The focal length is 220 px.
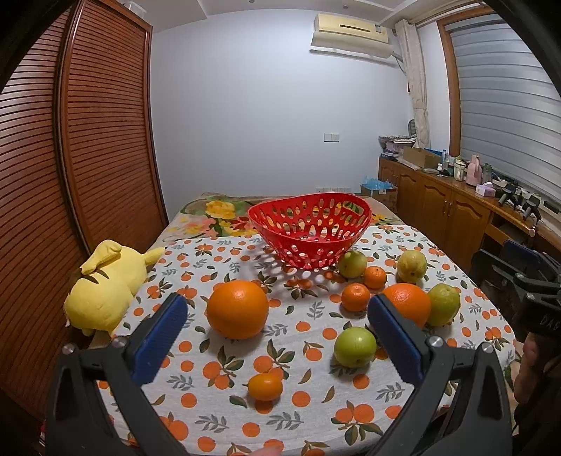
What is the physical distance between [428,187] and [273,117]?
1.596 m

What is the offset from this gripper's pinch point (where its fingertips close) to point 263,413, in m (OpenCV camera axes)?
(-0.016, 0.162, 0.043)

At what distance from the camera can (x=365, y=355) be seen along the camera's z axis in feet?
0.643

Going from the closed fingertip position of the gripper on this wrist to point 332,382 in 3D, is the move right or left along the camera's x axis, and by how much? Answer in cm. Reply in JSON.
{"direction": "right", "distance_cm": 6.4}

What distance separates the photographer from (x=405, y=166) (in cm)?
171.4

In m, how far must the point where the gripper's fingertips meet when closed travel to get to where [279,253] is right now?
0.263

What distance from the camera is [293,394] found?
194 millimetres

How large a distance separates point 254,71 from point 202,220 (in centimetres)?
162.3

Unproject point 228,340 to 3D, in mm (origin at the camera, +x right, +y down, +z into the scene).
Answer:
(-70, 149, 269)

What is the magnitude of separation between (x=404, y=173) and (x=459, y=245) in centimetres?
91.4

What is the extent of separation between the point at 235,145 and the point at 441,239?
2093 millimetres

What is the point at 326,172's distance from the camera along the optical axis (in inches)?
89.63

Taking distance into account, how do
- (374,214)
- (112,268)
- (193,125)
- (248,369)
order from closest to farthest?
(248,369), (112,268), (374,214), (193,125)

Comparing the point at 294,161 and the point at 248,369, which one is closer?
the point at 248,369

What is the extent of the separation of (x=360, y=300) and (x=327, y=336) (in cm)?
7.2

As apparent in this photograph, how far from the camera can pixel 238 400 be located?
0.188 meters

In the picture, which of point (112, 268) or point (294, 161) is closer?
point (112, 268)

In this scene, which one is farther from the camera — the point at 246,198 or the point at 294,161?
the point at 294,161

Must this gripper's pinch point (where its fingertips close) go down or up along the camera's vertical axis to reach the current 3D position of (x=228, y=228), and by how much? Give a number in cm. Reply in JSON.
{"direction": "up", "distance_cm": 6.2}

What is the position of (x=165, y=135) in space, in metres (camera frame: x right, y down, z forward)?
(-1.222, -1.053, 1.926)

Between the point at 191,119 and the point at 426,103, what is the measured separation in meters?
2.468

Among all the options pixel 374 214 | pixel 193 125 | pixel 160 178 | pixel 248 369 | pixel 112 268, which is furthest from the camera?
pixel 160 178

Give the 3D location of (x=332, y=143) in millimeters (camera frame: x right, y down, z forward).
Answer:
(578, -957, 2120)

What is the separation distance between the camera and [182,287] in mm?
370

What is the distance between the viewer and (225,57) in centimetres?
159.3

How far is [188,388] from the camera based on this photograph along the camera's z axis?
195mm

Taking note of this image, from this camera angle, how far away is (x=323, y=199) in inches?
20.66
